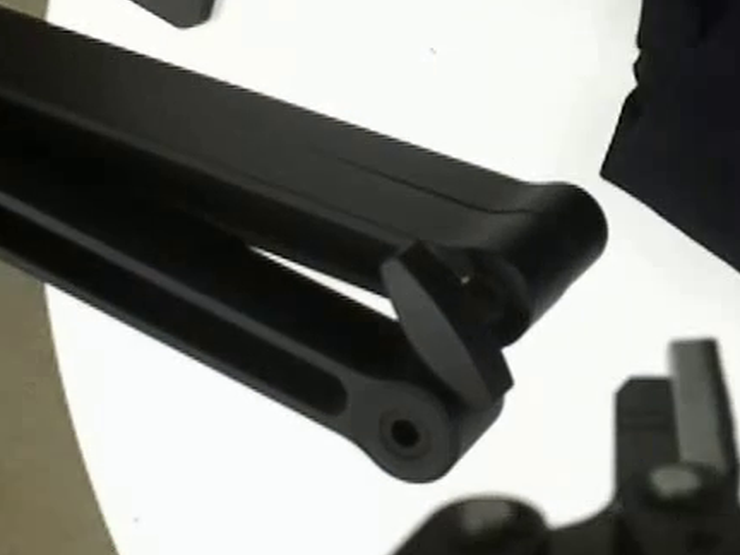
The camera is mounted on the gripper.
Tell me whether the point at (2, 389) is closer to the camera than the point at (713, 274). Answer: No
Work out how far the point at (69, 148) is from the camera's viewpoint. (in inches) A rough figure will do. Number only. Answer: 12
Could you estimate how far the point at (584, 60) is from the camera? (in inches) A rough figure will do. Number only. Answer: 19
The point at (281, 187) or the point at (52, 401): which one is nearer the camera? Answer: point at (281, 187)
